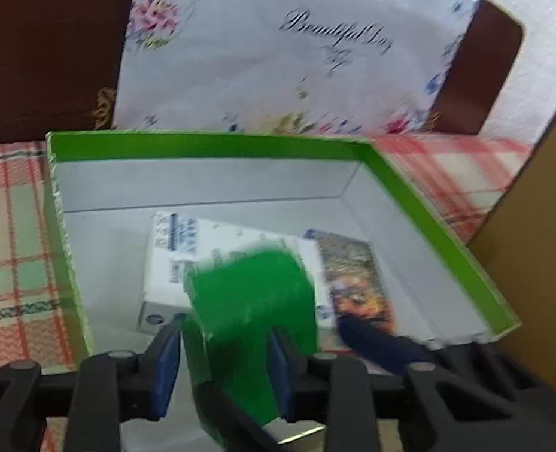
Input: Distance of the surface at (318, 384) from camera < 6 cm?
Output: no
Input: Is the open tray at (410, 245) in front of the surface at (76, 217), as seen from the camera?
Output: no
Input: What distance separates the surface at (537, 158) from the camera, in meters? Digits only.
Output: 0.291
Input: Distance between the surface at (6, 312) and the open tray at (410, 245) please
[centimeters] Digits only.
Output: 30.4
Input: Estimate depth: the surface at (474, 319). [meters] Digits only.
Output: 0.314
